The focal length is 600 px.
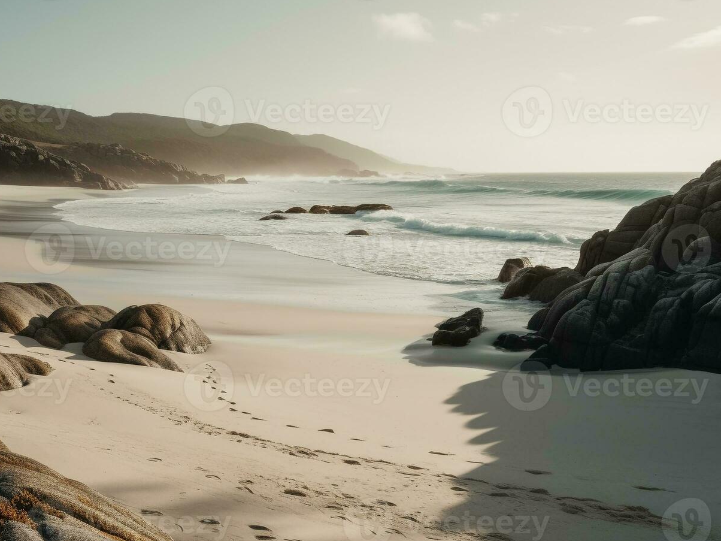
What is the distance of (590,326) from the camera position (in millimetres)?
10378

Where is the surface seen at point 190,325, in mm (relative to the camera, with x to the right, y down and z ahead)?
(-2817, 900, 9825)

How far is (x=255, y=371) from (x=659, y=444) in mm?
5394

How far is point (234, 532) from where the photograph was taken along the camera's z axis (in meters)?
3.82

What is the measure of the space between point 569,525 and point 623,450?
7.91 feet

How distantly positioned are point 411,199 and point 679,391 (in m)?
55.3

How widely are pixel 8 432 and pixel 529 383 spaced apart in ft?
23.0

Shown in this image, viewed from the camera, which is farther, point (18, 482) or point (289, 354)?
point (289, 354)

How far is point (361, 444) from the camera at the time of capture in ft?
21.4

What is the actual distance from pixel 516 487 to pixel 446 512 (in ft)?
3.58

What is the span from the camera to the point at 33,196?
46.2m

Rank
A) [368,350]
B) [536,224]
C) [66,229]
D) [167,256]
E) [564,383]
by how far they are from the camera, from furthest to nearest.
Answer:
1. [536,224]
2. [66,229]
3. [167,256]
4. [368,350]
5. [564,383]

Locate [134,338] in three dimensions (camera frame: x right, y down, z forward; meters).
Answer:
(-3.29, 0.99, 8.61)

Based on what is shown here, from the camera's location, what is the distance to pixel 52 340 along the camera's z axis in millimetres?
8526

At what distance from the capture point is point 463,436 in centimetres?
717

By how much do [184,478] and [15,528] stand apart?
2.30 m

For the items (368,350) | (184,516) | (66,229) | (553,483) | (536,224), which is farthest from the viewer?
(536,224)

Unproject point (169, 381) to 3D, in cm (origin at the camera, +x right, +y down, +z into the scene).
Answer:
(-246, 143, 766)

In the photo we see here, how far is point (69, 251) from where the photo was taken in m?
19.2

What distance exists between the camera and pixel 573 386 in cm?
914

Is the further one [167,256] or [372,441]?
[167,256]

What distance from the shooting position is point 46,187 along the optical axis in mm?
61297

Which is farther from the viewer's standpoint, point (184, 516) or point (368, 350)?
point (368, 350)
